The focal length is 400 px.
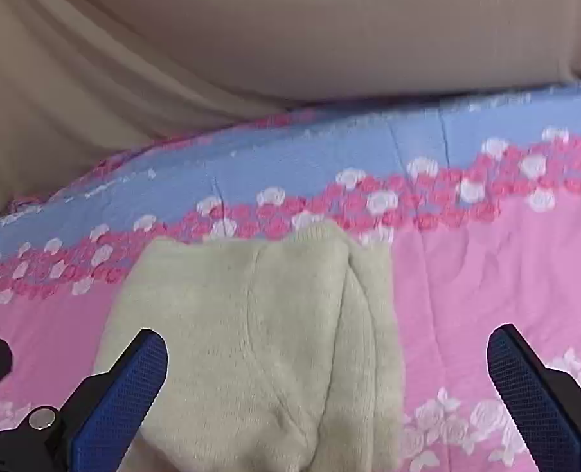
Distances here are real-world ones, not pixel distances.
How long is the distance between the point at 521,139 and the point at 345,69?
10.54 inches

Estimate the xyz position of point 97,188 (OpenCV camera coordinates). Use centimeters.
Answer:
(-38.6, -9.0, 72.0)

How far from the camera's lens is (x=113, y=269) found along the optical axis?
0.520 metres

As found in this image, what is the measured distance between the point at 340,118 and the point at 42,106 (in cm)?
58.5

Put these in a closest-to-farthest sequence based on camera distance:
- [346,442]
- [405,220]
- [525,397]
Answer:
[525,397] < [346,442] < [405,220]

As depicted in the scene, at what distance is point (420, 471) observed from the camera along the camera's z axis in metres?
0.260

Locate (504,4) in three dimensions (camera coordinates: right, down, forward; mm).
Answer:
(262, -290, 381)

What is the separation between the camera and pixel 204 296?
36.3 centimetres

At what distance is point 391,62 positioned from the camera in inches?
19.79

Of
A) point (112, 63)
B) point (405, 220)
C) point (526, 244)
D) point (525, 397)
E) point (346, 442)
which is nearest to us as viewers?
point (525, 397)

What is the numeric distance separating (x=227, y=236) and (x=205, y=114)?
0.299m

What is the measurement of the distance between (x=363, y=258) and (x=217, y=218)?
234 mm

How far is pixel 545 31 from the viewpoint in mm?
399

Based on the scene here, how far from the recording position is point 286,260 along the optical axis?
0.364 metres

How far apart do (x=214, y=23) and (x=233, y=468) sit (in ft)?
1.692

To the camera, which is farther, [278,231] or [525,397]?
[278,231]

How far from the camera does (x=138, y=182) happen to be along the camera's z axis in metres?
0.664

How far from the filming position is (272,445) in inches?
10.05

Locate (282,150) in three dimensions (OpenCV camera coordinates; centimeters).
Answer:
(-1.3, -12.8, 59.3)

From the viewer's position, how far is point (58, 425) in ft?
0.227

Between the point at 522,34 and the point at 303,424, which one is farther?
the point at 522,34

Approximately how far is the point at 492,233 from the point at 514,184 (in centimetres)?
8.2

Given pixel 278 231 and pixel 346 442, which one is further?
pixel 278 231
